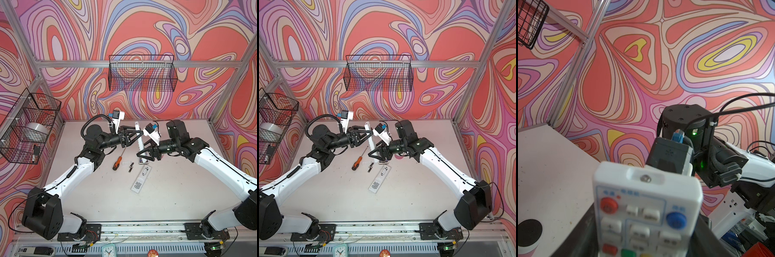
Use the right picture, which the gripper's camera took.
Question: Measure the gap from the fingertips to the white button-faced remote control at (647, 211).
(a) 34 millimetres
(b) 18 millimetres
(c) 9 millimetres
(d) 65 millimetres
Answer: (a)

